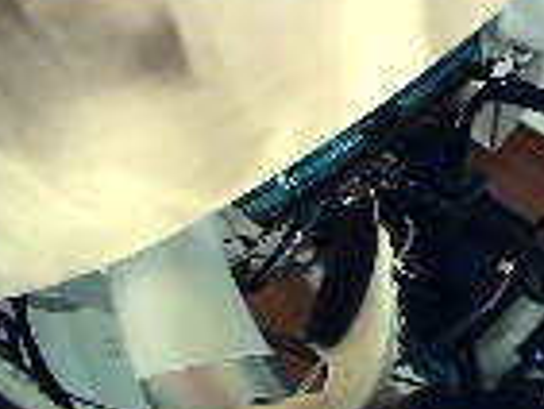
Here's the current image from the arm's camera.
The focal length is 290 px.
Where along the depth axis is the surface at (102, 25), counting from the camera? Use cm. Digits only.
8.5
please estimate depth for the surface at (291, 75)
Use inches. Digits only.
5.1
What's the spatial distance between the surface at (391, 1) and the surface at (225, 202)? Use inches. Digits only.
5.9
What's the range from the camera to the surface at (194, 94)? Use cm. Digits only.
12.1
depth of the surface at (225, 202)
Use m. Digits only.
0.190
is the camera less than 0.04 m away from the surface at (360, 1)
No
